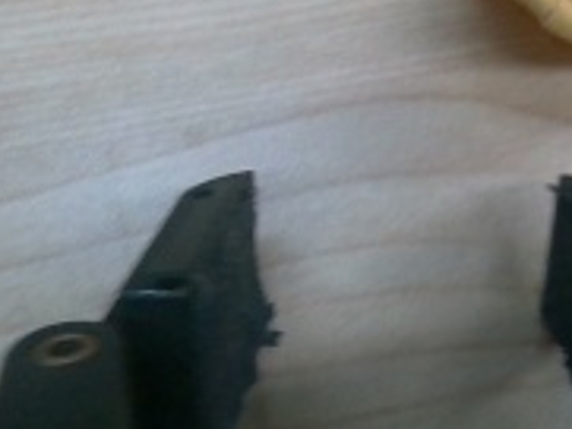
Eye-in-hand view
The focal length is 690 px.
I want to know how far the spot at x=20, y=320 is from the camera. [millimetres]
about 112 millimetres
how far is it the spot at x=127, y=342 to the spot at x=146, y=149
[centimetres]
about 5 centimetres
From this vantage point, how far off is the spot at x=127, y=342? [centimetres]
about 7 centimetres
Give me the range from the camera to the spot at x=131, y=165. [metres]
about 0.12 metres
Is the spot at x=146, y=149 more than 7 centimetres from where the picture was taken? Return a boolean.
true
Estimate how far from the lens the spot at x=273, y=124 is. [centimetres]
about 12 centimetres
